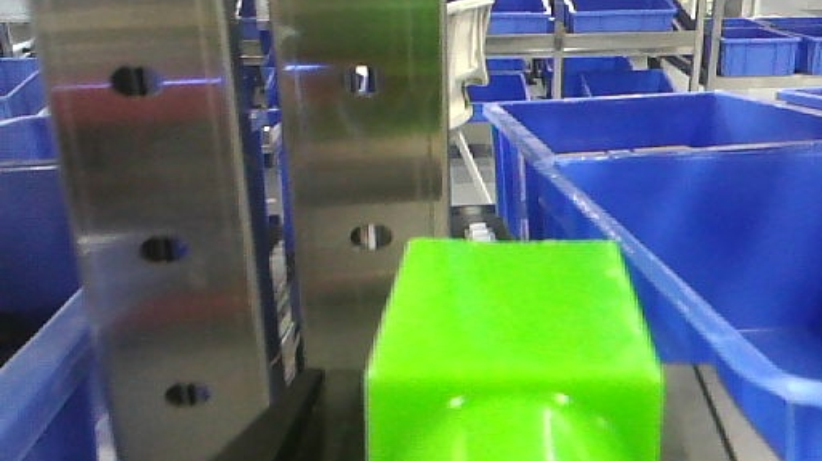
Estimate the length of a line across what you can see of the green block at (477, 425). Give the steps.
True span: about 3.2 cm
Opposite edges: (367, 425), (660, 425)
Span in the image = 660 - 367 = 293 px
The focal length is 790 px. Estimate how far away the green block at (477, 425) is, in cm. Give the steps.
Distance = focal length * true span / span in the image = 790 * 3.2 / 293 = 8.6 cm
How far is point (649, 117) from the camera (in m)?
1.061
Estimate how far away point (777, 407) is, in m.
0.254
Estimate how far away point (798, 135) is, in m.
0.874
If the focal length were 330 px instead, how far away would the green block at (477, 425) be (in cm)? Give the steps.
Distance = focal length * true span / span in the image = 330 * 3.2 / 293 = 3.6 cm
